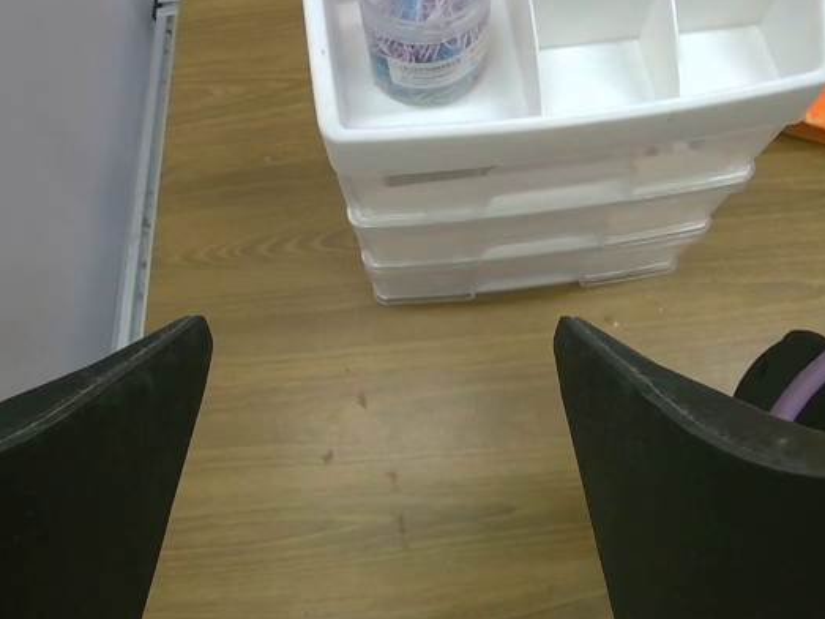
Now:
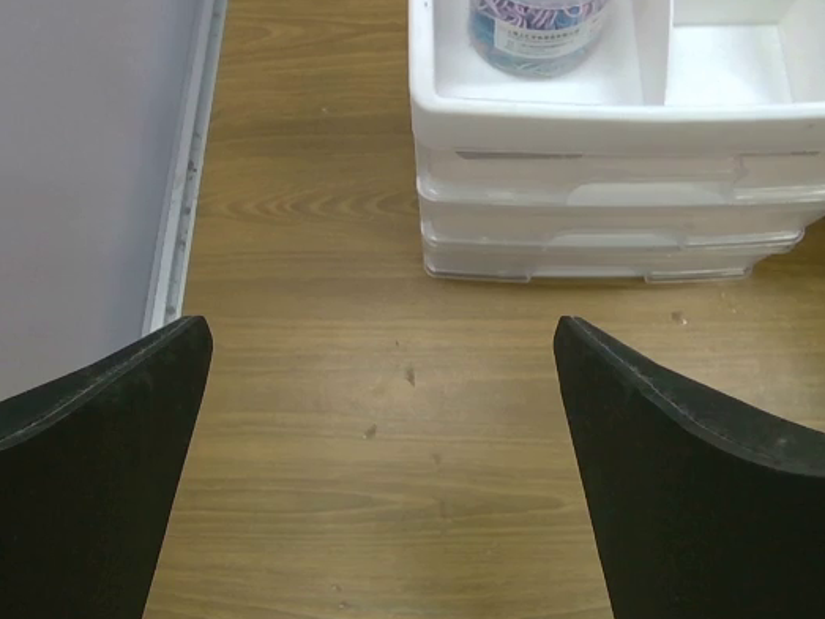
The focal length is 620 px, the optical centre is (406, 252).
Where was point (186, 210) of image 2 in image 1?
[143, 264]
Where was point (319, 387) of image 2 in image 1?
[277, 418]
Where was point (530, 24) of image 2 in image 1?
[418, 59]
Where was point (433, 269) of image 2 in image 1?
[382, 296]
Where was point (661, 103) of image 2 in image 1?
[539, 113]
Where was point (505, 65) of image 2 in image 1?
[405, 97]
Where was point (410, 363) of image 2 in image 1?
[362, 388]
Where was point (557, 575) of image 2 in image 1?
[517, 578]
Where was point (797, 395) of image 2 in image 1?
[726, 382]
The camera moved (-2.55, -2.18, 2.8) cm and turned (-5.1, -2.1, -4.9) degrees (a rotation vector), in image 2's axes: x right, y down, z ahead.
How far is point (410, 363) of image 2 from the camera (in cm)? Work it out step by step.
Same point in image 1: (362, 388)
Lens distortion: small
Without the rotation = (362, 388) rotated by (5.1, 2.1, 4.9) degrees = (376, 328)
Disparity in y = 328 − 363 = -35 px
Pixels from centre = 328 − 252 = 76 px
Depth = (focal length × move down − pixels from centre × move ahead) ÷ disparity = (620 × (-2.18) − 76 × 2.8) ÷ (-35) = (-1351.6 − 212.8) ÷ (-35) = -1564.4 ÷ (-35) = 44.7 cm
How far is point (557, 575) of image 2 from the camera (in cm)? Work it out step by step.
Same point in image 1: (517, 578)
Lens distortion: small
Without the rotation = (517, 578) rotated by (5.1, 2.1, 4.9) degrees = (510, 521)
Disparity in y = 521 − 575 = -54 px
Pixels from centre = 521 − 252 = 269 px
Depth = (focal length × move down − pixels from centre × move ahead) ÷ disparity = (620 × (-2.18) − 269 × 2.8) ÷ (-54) = (-1351.6 − 753.2) ÷ (-54) = -2104.8 ÷ (-54) = 39.0 cm
